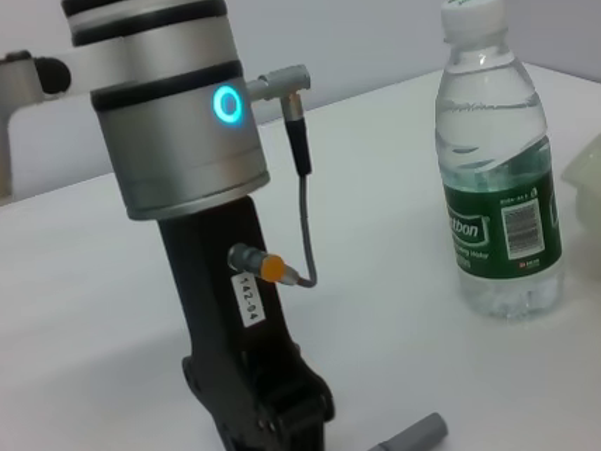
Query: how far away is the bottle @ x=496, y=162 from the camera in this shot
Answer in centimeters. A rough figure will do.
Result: Maybe 44 centimeters.
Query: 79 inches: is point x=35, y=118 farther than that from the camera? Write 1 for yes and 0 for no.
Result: 0
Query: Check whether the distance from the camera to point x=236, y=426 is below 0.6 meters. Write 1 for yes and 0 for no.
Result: 1
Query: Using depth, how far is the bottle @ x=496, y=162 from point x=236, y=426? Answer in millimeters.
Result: I get 198 millimeters.
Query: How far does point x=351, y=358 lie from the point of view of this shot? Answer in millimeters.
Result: That's 487 millimeters.
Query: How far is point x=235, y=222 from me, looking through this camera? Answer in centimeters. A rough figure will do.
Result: 32 centimeters, roughly.
